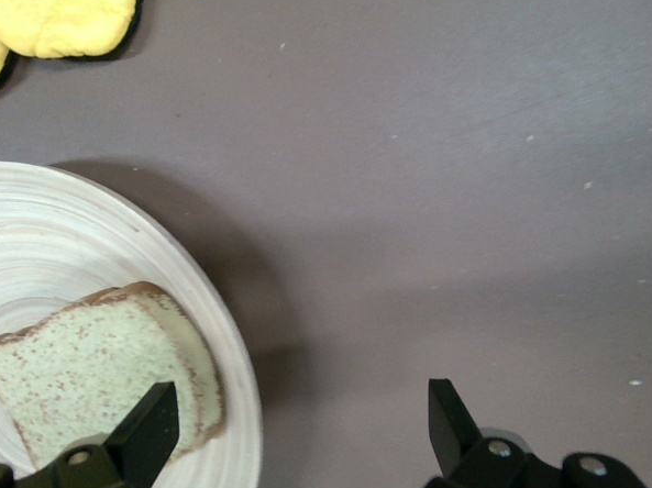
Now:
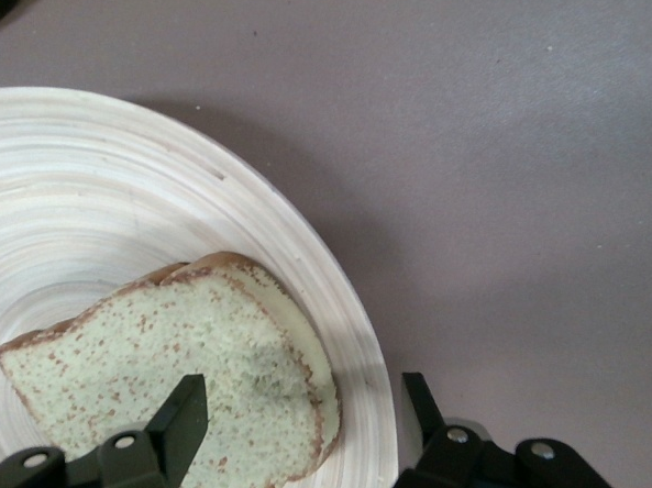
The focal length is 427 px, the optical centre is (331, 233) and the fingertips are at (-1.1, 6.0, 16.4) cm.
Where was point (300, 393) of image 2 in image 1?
[187, 388]
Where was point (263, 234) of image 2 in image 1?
[167, 271]
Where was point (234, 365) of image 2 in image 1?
[143, 366]
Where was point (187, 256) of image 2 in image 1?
[118, 282]
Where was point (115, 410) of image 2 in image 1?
[60, 396]
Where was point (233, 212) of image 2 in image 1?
[147, 254]
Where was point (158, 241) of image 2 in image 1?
[98, 270]
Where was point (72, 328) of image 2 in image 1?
[30, 333]
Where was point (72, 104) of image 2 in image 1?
[32, 174]
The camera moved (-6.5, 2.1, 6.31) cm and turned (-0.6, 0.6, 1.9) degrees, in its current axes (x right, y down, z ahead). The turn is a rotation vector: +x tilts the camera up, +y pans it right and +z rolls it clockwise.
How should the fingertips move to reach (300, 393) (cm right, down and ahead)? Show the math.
Same point in image 1: (187, 388)
Lens distortion: small
With the camera's turn undone = (187, 388) rotated by (0.6, -0.6, -1.9) degrees = (188, 388)
Parallax in x = 188 - 300 = -112 px
Pixels from centre = 188 - 331 = -143 px
Depth = (focal length × move right - pixels from centre × move ahead) / parallax = (427 × (-6.5) - (-143) × 6.31) / (-112) = (-2775.5 - (-902.33)) / (-112) = -1873.17 / (-112) = 16.7 cm
Right of the camera = (x - centre x) × depth / focal length = (300 - 331) × 16.7 / 427 = -1.2 cm
Down from the camera = (y - centre y) × depth / focal length = (393 - 233) × 16.7 / 427 = 6.3 cm
Offset = (right, down, depth) - fingertips = (-1.2, 6.3, 16.7) - (-1.1, 6.0, 16.4) = (-0.1, 0.3, 0.3) cm
Between the fingers? yes
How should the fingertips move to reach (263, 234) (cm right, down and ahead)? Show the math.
Same point in image 1: (167, 271)
Lens distortion: small
With the camera's turn undone = (167, 271) rotated by (0.6, -0.6, -1.9) degrees = (163, 272)
Parallax in x = 163 - 263 = -100 px
Pixels from centre = 163 - 331 = -168 px
Depth = (focal length × move right - pixels from centre × move ahead) / parallax = (427 × (-6.5) - (-168) × 6.31) / (-100) = (-2775.5 - (-1060.08)) / (-100) = -1715.42 / (-100) = 17.2 cm
Right of the camera = (x - centre x) × depth / focal length = (263 - 331) × 17.2 / 427 = -2.7 cm
Down from the camera = (y - centre y) × depth / focal length = (234 - 233) × 17.2 / 427 = 0.0 cm
Offset = (right, down, depth) - fingertips = (-2.7, 0.0, 17.2) - (-1.1, 6.0, 16.4) = (-1.6, -6.0, 0.8) cm
Between the fingers? no
